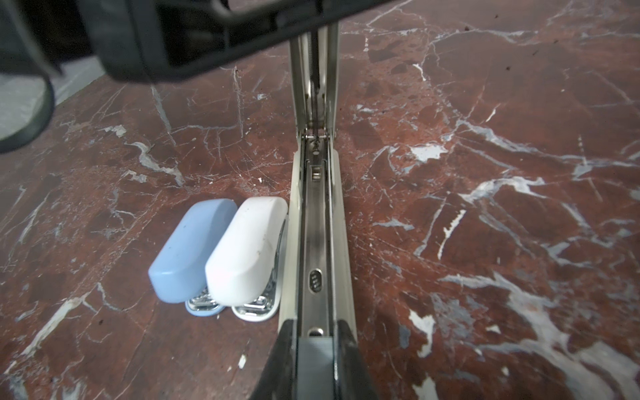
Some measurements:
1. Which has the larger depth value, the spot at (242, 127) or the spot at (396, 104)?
spot at (242, 127)
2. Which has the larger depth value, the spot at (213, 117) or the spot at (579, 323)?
spot at (213, 117)
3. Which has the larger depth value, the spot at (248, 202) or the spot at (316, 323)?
spot at (248, 202)
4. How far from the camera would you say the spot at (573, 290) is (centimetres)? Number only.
9.6
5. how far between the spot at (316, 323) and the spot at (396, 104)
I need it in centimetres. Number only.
16.8
